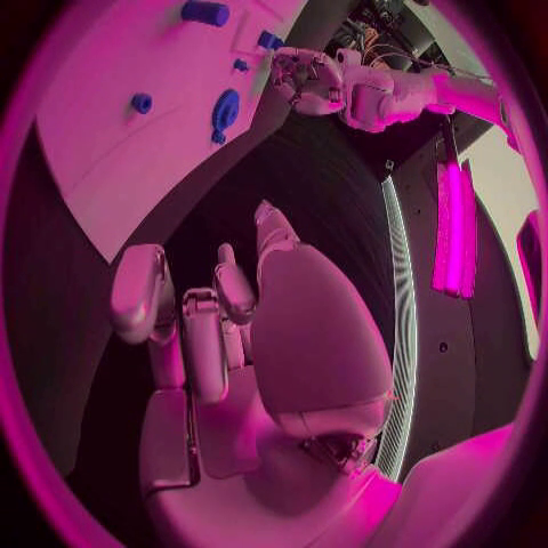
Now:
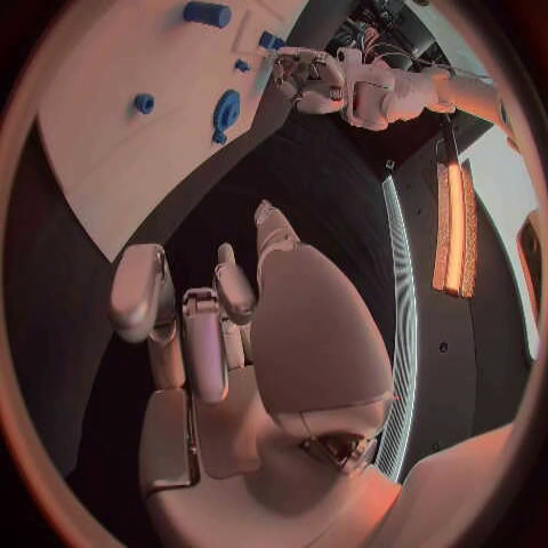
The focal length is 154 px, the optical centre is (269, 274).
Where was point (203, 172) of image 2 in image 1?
[202, 173]
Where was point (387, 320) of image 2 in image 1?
[387, 320]
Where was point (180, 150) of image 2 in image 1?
[179, 149]
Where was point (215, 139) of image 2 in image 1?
[214, 139]
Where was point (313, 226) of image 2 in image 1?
[312, 227]
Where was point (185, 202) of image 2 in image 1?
[184, 202]
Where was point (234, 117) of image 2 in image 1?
[233, 116]
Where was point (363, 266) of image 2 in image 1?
[363, 267]
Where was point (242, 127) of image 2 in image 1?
[241, 127]
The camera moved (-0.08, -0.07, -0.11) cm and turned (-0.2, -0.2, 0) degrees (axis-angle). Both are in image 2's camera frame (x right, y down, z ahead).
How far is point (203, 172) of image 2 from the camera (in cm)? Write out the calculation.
In image 1: (202, 173)
Lens distortion: too large to triangulate
Depth ≈ 28.6 cm
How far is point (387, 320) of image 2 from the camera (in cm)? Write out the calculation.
In image 1: (387, 320)
Lens distortion: too large to triangulate
Depth ≈ 113.9 cm
